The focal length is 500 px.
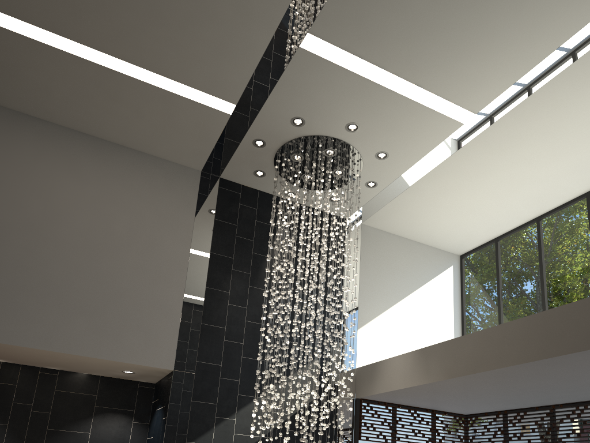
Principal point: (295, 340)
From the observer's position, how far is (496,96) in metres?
5.81

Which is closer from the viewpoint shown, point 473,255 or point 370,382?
point 370,382

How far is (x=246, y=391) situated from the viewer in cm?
720

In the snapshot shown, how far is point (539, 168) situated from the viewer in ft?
23.0

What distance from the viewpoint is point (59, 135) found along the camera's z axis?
6.81 m

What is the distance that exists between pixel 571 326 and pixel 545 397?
7.75 feet

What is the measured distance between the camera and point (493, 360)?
5539 millimetres

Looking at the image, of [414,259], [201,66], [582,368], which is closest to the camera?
[582,368]

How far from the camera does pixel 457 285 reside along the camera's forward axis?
9561 mm

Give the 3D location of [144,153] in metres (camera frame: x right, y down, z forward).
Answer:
(-2.21, -2.76, 7.30)

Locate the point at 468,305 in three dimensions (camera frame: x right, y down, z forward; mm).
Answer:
(3265, -668, 9337)

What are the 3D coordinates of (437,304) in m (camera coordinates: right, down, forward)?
(2.63, -0.67, 9.22)

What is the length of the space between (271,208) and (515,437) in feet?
17.5

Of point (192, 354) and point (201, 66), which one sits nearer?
point (201, 66)

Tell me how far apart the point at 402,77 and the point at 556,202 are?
3.69 meters

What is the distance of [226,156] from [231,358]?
295 cm

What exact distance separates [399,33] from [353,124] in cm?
150

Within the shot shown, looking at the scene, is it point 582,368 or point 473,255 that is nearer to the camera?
point 582,368

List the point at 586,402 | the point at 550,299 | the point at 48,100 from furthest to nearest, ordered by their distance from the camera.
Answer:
the point at 550,299 → the point at 586,402 → the point at 48,100

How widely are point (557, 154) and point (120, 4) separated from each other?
5.64m

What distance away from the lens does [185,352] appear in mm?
6931

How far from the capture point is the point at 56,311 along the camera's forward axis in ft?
20.7

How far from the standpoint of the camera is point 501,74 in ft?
18.0
